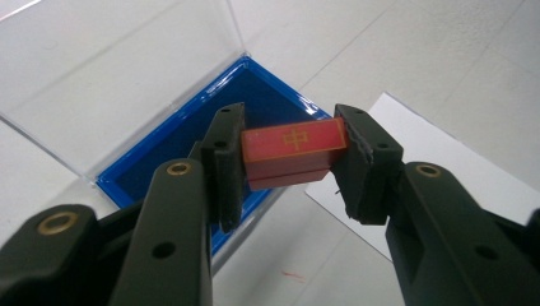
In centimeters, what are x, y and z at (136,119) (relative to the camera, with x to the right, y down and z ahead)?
(-9.6, -2.4, 19.8)

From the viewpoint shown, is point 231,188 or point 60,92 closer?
point 231,188

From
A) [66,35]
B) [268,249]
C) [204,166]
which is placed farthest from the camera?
[66,35]

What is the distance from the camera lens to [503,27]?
10.31 inches

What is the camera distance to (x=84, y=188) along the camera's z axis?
0.176m

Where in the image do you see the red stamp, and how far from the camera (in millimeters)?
[294,156], 78 millimeters

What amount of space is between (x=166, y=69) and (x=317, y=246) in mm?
173

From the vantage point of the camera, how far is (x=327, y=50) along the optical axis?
0.235 meters

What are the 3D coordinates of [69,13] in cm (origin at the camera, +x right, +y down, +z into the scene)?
(-17.2, -12.0, 23.5)

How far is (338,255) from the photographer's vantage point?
0.551 ft

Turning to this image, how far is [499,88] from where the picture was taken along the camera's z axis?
0.230 meters

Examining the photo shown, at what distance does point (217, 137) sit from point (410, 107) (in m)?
0.189

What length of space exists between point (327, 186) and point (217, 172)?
12.5 centimetres

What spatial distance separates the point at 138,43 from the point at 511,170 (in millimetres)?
303

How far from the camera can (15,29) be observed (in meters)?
0.223

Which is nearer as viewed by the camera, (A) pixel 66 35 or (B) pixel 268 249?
(B) pixel 268 249

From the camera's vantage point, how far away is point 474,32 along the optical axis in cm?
25.6

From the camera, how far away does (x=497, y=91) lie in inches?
9.01
